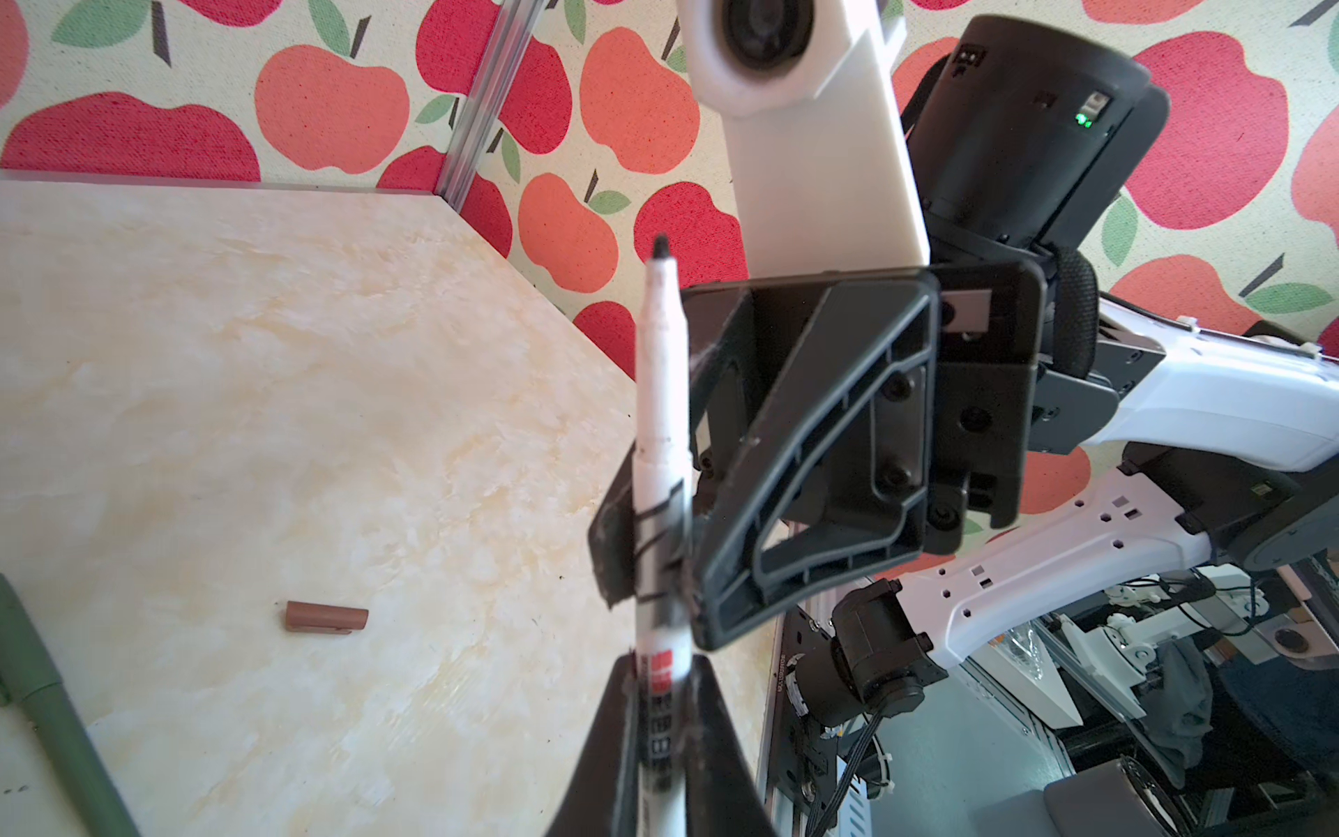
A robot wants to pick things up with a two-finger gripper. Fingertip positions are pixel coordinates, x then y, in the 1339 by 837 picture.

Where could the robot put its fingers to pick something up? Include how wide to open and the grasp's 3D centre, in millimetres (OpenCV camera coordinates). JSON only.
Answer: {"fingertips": [[318, 650], [335, 594]], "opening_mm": 32, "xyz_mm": [-199, 118, 279]}

